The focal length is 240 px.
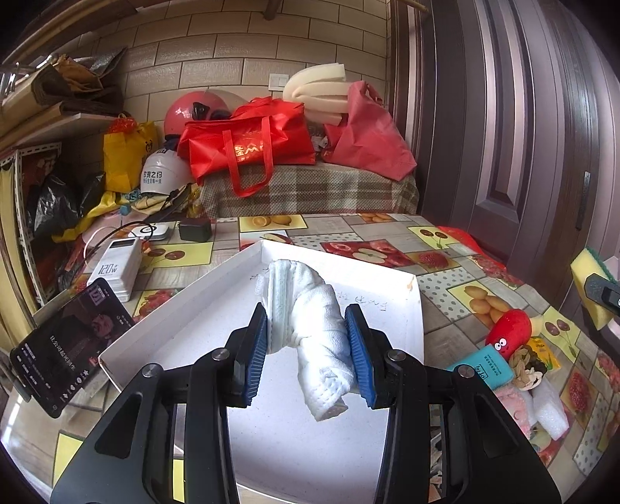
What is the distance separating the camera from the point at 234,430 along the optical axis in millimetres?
143

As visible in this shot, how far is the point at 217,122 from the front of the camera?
585 mm

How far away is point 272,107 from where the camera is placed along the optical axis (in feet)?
2.087

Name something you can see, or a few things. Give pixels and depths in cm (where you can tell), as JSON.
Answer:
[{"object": "dark door", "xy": [522, 135]}, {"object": "rolled white towel", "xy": [305, 321], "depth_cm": 10.0}, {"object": "fruit-print tablecloth", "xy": [445, 279], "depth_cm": 38.5}, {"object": "white tray", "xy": [410, 310], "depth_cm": 28.4}, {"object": "teal packet", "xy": [484, 366], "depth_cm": 16.0}, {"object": "phone", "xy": [65, 344]}]

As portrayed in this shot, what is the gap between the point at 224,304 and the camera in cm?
28.7

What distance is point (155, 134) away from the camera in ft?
2.297

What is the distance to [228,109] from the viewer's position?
27.81 inches

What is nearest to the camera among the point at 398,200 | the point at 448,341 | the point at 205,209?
the point at 448,341

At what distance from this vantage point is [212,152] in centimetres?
58.8

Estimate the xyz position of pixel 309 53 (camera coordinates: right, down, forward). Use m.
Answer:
(0.012, -0.891, 0.784)

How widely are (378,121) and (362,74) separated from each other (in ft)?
1.497

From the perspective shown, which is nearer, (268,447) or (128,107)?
(268,447)

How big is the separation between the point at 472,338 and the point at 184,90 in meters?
1.185

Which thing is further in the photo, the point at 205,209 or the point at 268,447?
the point at 205,209

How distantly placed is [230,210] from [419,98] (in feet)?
2.706

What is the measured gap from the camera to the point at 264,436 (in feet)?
0.467

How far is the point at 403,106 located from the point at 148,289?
102.8 cm

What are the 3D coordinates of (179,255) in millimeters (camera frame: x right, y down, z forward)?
(-236, 3, 398)
